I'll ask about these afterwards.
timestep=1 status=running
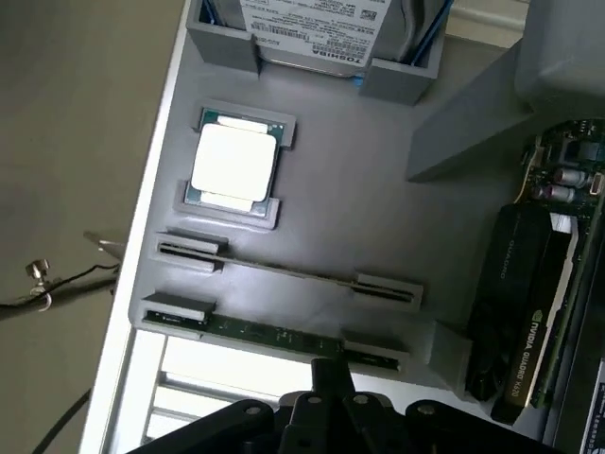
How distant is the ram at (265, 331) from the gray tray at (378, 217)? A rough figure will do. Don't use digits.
Nine centimetres.

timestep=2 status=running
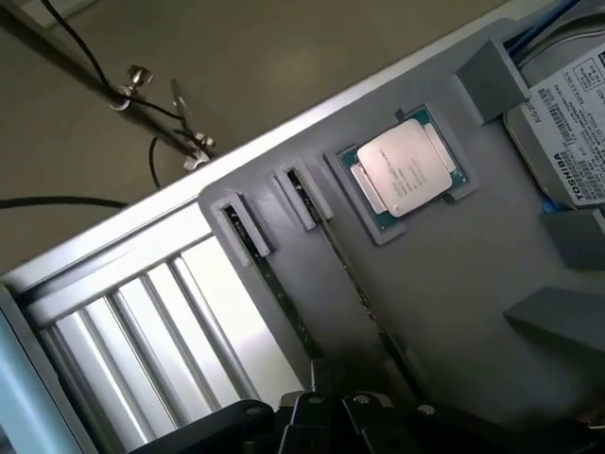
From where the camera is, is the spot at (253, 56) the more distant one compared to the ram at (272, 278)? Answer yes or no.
Yes.

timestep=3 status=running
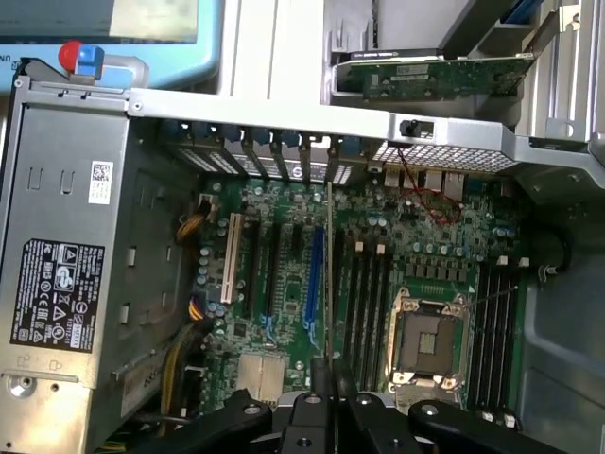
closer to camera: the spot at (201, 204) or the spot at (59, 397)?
The spot at (59, 397).

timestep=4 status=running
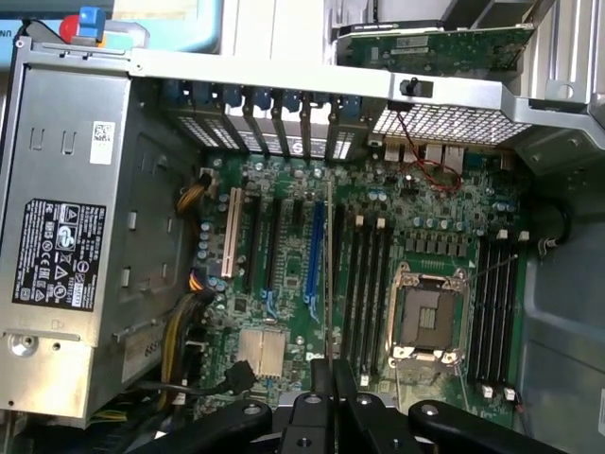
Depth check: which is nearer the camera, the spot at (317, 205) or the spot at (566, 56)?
The spot at (566, 56).

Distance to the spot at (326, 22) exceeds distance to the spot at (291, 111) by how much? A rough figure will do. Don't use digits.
Thirteen centimetres.

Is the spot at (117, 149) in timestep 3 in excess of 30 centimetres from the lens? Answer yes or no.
No.

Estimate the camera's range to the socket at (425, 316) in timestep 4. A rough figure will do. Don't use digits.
Thirty-six centimetres.

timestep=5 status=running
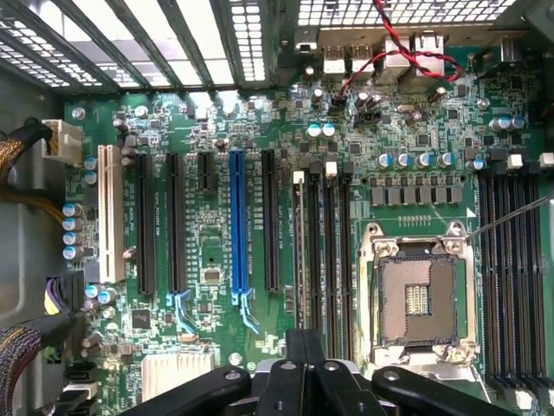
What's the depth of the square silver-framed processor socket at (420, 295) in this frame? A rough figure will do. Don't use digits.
Twenty-three centimetres.

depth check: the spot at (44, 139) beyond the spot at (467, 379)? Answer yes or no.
No.

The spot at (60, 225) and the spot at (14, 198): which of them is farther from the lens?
The spot at (60, 225).

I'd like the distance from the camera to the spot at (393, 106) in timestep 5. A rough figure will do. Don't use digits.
Twenty-three centimetres.

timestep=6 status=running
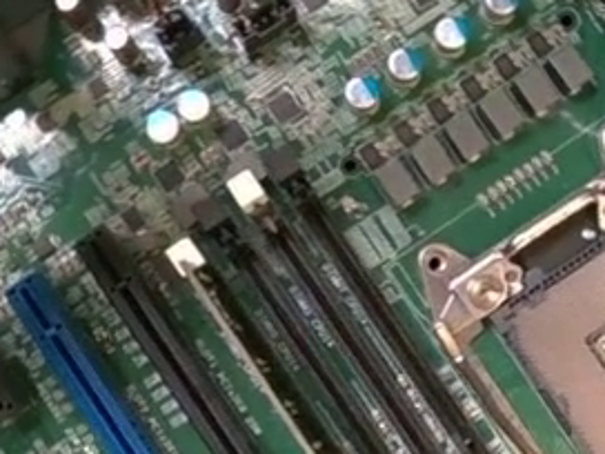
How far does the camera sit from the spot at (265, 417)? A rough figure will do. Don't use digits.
Twenty-two centimetres.

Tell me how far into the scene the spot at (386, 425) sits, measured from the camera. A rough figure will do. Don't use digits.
Twenty-two centimetres.

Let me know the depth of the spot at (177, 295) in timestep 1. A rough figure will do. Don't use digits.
Twenty-two centimetres.

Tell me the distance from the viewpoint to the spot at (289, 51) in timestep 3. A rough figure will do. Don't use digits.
Forty centimetres.

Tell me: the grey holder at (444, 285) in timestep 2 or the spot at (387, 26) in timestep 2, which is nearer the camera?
The grey holder at (444, 285) in timestep 2.

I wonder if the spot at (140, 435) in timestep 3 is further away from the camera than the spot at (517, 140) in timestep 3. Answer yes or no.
Yes.

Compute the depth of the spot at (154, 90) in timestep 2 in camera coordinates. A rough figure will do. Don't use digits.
One hundred eight centimetres.

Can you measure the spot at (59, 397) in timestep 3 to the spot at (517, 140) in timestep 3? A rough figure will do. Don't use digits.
Thirty-two centimetres.

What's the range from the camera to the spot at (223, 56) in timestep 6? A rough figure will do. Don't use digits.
Twenty-three centimetres.

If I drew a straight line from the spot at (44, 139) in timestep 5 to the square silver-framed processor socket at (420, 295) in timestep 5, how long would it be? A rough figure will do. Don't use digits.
Twenty-five centimetres.

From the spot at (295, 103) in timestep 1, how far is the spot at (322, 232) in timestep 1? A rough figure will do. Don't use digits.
Eight centimetres.

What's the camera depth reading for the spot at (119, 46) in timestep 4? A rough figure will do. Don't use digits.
Twenty-six centimetres.

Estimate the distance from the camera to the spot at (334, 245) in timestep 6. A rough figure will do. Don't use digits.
Twenty-two centimetres.

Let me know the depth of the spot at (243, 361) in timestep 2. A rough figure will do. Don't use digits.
Twenty-one centimetres.

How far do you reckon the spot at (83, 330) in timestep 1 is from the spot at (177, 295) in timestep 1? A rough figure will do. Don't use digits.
One hundred six centimetres.

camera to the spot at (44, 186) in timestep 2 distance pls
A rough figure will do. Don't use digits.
One hundred seven centimetres.

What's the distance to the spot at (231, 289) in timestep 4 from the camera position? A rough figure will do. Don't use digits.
Thirty-seven centimetres.

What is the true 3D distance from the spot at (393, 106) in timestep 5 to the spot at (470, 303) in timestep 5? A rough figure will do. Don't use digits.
Fourteen centimetres.

